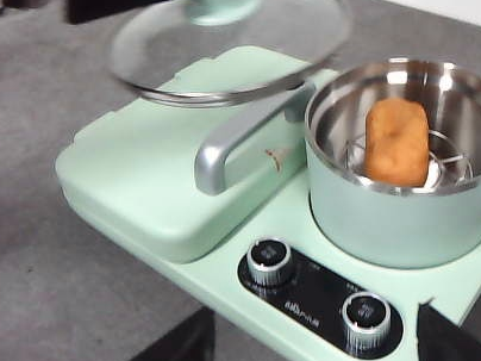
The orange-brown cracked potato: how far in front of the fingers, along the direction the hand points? about 0.286 meters
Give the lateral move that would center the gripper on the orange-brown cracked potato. right: 0.060 meters
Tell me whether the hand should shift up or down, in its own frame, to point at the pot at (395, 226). down
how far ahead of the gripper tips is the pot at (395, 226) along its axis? about 0.234 meters
